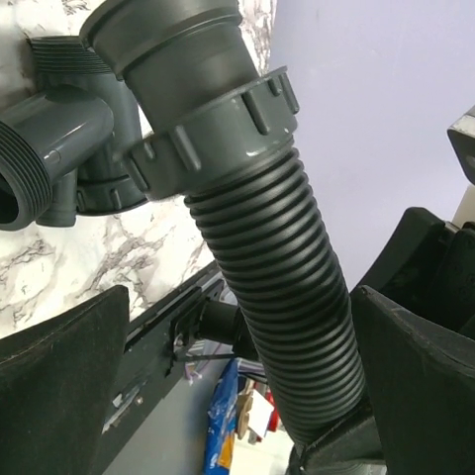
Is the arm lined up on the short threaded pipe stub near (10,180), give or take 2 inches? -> No.
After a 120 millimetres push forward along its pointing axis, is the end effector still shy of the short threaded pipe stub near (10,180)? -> No.
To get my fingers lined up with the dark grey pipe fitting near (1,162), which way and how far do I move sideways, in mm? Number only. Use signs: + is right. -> -104
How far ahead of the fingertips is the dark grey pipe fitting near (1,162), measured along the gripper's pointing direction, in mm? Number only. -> 52
